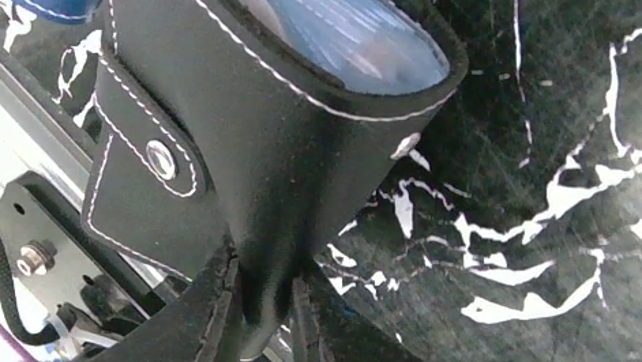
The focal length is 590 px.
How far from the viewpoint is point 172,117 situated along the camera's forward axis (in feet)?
0.40

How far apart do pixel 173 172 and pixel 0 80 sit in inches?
4.51

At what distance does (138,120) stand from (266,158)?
41mm

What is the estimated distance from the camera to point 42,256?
0.25m

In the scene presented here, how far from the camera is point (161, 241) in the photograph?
162 millimetres

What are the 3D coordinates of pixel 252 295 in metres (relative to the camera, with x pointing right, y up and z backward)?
(-0.016, -0.026, -0.134)

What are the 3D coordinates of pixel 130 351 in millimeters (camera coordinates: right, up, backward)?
(-27, -24, -81)

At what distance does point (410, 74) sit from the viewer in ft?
0.32

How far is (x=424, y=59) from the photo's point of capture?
98mm

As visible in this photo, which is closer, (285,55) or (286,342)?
(285,55)

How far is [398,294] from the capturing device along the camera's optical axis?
0.529 ft

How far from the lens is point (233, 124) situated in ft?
0.34

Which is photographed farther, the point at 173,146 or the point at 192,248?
the point at 192,248

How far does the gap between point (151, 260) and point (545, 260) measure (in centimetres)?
10.9

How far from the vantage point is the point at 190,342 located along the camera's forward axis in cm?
8.5

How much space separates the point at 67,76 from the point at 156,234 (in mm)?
61

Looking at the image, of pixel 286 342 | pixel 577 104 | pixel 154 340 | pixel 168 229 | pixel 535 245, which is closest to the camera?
pixel 154 340

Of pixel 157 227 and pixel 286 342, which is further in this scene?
pixel 286 342

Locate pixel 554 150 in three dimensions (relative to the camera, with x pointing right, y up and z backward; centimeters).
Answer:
(4.6, 0.6, -12.0)

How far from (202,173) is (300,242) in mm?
25

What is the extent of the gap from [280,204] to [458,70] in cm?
3.9

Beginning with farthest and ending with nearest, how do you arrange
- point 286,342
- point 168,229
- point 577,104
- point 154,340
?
point 286,342 > point 168,229 > point 577,104 > point 154,340

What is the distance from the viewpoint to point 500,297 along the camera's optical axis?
146mm
